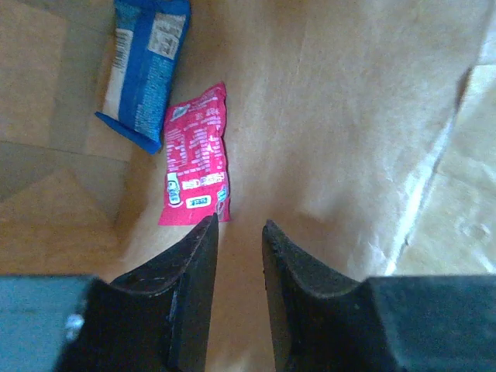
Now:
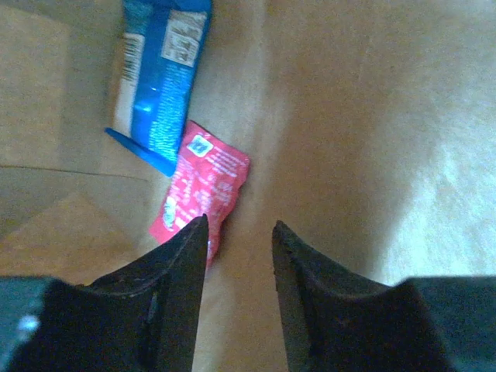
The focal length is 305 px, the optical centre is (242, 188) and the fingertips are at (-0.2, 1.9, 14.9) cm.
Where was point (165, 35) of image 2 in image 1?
[151, 31]
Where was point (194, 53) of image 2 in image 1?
[175, 48]
